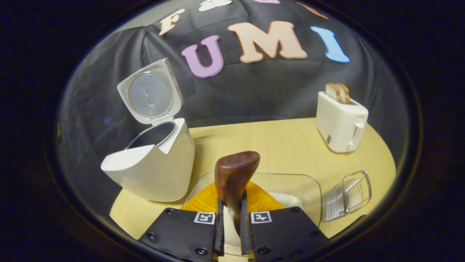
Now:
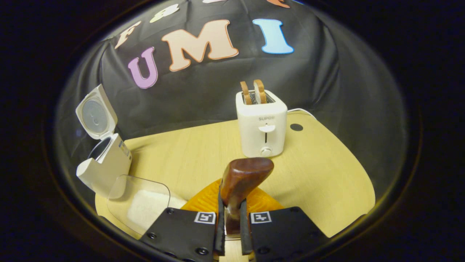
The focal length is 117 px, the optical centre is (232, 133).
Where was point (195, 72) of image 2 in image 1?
[266, 67]
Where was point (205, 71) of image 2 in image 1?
[276, 68]
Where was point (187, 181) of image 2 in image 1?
[286, 176]
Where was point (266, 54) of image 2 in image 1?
[329, 60]
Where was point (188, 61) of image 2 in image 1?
[260, 54]
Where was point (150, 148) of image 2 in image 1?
[216, 139]
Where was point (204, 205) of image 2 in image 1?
on the gripper
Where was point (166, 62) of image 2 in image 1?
[235, 52]
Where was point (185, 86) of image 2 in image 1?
[256, 79]
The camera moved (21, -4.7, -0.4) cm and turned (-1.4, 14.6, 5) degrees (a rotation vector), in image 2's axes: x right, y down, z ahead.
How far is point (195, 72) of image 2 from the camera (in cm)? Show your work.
In image 1: (266, 67)
Lens distortion: too large to triangulate
Depth ≈ 50.0 cm
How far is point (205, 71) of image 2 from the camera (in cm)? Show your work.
In image 1: (276, 68)
Lens distortion: too large to triangulate
Depth ≈ 49.9 cm
